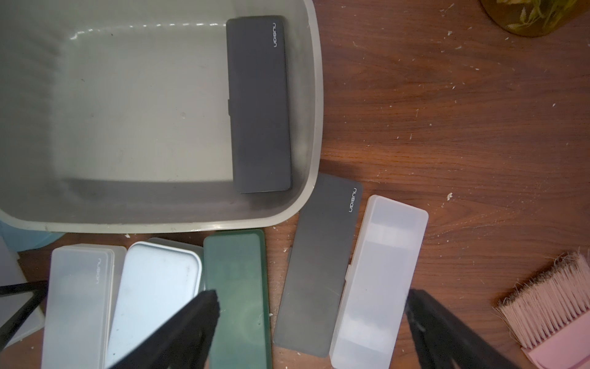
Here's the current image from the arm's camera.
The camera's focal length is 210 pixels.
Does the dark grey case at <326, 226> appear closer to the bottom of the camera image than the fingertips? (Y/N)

N

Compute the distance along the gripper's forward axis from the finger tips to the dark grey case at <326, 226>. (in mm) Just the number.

139

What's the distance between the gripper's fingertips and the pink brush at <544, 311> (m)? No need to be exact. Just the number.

0.36

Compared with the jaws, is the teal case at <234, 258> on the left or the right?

left

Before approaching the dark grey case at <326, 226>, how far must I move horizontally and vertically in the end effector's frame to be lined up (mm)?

28 right, then 63 down

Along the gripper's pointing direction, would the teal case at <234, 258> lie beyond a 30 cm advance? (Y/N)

N

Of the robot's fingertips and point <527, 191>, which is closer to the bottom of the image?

the robot's fingertips

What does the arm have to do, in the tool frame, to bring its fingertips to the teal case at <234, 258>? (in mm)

81 left, then 93 down, then 119 forward

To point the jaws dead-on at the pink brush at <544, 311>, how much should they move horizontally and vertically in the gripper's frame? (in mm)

302 right, then 161 down

